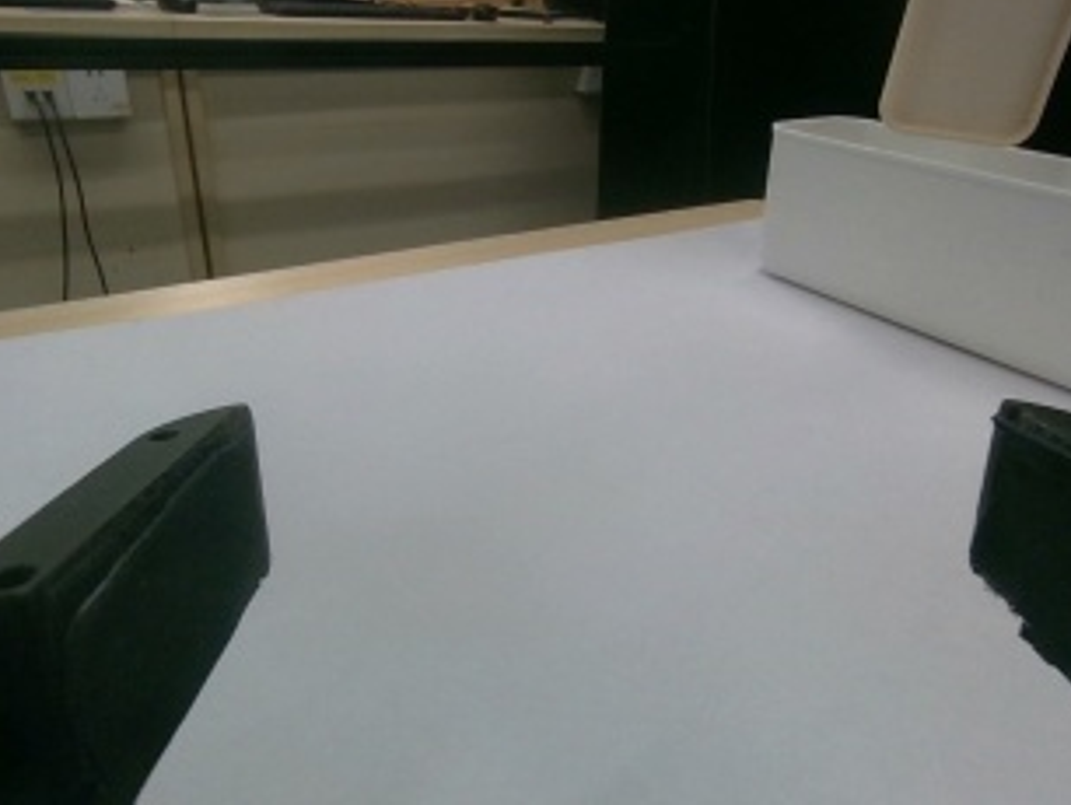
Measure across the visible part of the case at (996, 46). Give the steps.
Physical size ~ 7.8 cm
Edge pixels: (905, 21), (1060, 64)
Size in pixels = sqrt((1060 - 905)**2 + (64 - 21)**2) = 161 px
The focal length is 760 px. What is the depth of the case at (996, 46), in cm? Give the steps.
Depth = focal length * physical size / size in pixels = 760 * 7.8 / 161 = 36.8 cm
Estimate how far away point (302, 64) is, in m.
1.08
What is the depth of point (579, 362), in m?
0.38
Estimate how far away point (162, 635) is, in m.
0.07
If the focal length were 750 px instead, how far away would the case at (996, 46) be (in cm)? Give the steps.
Depth = focal length * physical size / size in pixels = 750 * 7.8 / 161 = 36.3 cm
